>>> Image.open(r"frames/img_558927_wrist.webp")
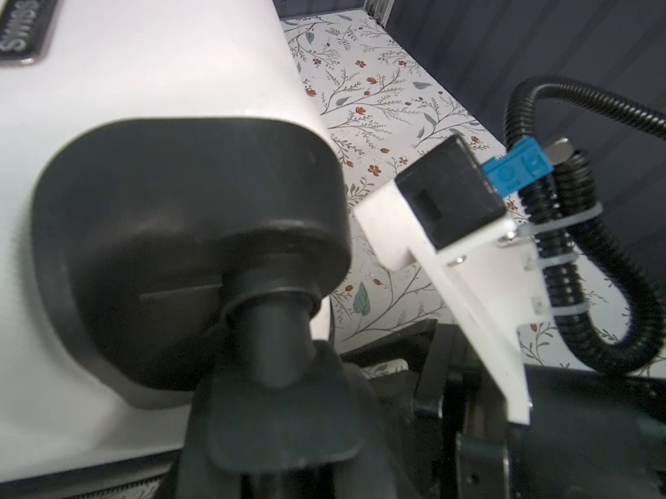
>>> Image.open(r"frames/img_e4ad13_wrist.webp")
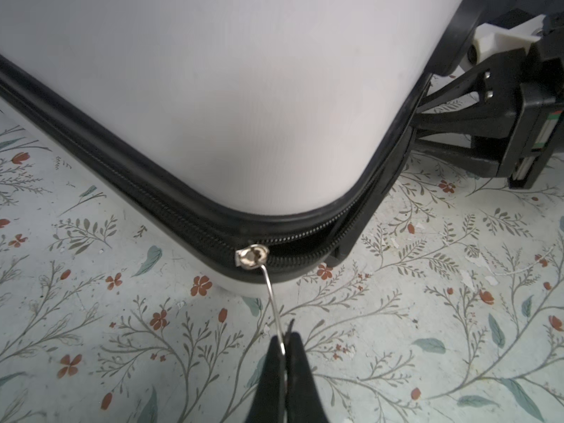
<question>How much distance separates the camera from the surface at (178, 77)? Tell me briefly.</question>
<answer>Somewhere near 2.4 inches.</answer>
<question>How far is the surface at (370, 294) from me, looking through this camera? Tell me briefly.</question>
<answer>Maybe 7.9 inches.</answer>
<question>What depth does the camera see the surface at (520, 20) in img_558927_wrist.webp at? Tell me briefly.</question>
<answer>20.0 inches, roughly.</answer>
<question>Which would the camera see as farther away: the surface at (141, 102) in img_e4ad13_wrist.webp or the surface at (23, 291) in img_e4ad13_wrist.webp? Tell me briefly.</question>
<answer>Farther: the surface at (23, 291) in img_e4ad13_wrist.webp</answer>
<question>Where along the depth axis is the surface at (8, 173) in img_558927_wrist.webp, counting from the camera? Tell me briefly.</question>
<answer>2.5 inches or so.</answer>
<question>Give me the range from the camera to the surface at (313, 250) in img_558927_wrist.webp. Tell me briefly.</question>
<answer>The depth is 3.2 inches.</answer>
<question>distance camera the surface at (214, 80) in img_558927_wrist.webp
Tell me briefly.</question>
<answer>Close to 3.6 inches.</answer>
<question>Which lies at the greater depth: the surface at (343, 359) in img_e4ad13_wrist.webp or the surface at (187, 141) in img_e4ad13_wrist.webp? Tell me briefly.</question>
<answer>The surface at (343, 359) in img_e4ad13_wrist.webp is further.</answer>
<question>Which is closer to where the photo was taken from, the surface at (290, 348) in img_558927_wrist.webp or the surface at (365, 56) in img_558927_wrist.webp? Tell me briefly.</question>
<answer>The nearer one is the surface at (290, 348) in img_558927_wrist.webp.</answer>
